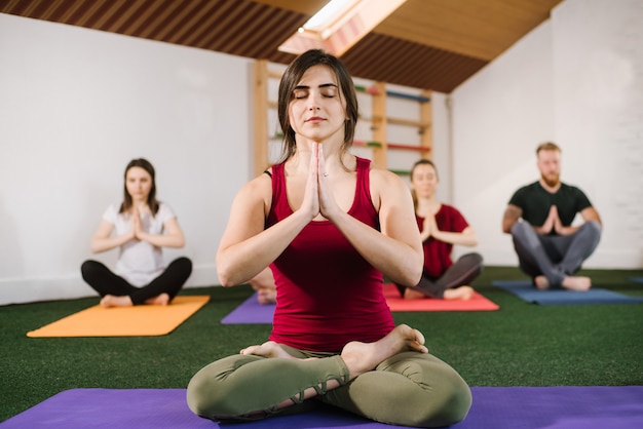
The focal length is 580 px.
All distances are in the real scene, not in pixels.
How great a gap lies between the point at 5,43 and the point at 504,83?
16.4 feet

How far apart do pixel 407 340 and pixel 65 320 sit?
2.21m

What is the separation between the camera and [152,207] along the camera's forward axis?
3697 mm

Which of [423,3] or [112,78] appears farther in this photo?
[423,3]

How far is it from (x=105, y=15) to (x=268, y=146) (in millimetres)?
1619

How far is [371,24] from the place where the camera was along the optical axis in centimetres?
523

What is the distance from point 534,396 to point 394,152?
486 centimetres

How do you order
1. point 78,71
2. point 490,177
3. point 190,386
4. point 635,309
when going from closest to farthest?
1. point 190,386
2. point 635,309
3. point 78,71
4. point 490,177

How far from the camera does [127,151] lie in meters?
4.29

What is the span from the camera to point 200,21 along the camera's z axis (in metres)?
4.39

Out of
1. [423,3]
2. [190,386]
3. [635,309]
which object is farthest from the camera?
[423,3]

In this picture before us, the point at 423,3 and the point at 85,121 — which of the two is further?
the point at 423,3

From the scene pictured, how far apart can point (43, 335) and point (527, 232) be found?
117 inches

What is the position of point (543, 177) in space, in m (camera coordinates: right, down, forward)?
(1.56, -0.26, 4.05)

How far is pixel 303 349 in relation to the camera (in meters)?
1.45

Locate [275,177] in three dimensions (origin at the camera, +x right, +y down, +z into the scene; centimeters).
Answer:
(-12, -10, 149)

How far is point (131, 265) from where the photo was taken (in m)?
3.62

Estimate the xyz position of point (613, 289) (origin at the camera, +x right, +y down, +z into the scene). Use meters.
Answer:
(2.01, 0.52, 3.96)

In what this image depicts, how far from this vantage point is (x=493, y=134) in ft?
21.8

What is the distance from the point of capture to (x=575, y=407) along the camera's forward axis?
1446mm

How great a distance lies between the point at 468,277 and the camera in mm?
3576

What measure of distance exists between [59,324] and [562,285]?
121 inches
